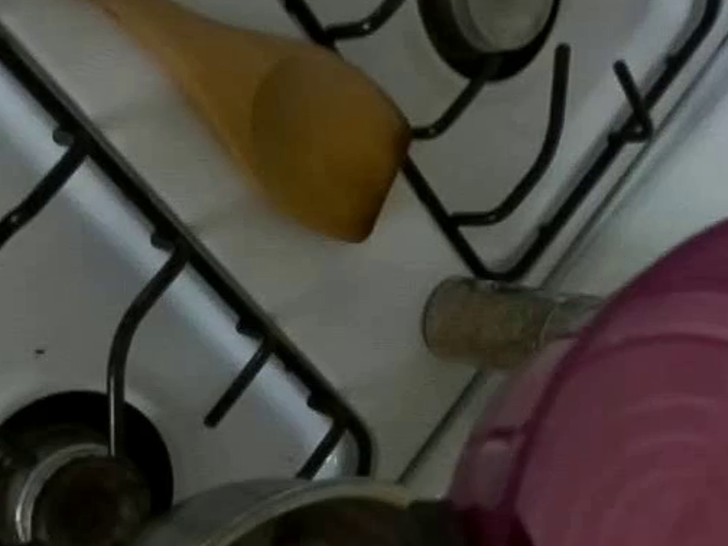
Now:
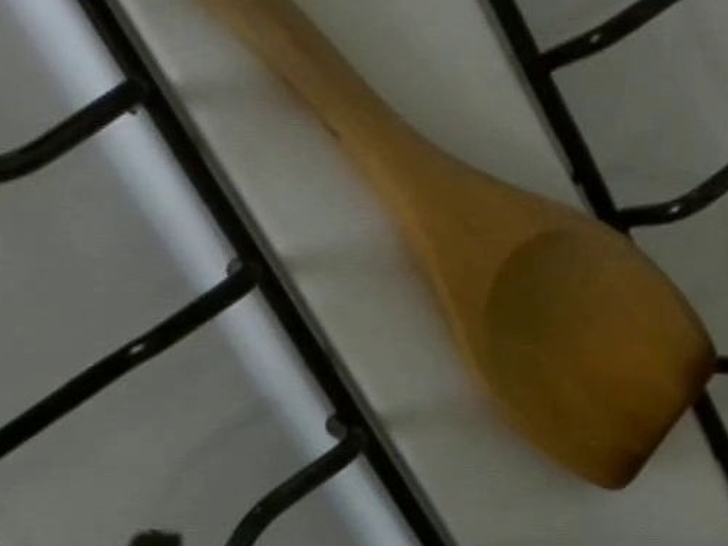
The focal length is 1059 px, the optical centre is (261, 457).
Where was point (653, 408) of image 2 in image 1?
[375, 177]
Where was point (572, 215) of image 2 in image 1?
[295, 44]
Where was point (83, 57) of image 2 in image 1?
out of view
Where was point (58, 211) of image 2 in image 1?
out of view
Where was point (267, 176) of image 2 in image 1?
[69, 57]
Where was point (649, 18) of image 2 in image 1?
out of view
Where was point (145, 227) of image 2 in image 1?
out of view
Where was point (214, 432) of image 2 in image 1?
[67, 265]
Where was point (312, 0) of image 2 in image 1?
out of view
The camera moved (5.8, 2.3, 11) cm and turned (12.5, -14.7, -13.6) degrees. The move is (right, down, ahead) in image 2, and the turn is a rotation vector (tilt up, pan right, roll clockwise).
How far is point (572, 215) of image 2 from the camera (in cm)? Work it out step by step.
In image 1: (295, 44)
Lens distortion: small
Corrected for the turn = (295, 44) rotated by (-12.5, 14.7, 13.6) degrees = (634, 329)
Disparity in y = 329 - 215 = 114 px
Pixels from centre = 329 - 457 = -128 px
Depth = (focal length * move down - pixels from centre * move ahead) / disparity = (1059 * 2.3 - (-128) * 11) / 114 = (2435.7 - (-1408)) / 114 = 3843.7 / 114 = 33.7 cm
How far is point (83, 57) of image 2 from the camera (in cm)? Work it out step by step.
In image 1: out of view, so can't triangulate
Estimated depth ~ 30.5 cm
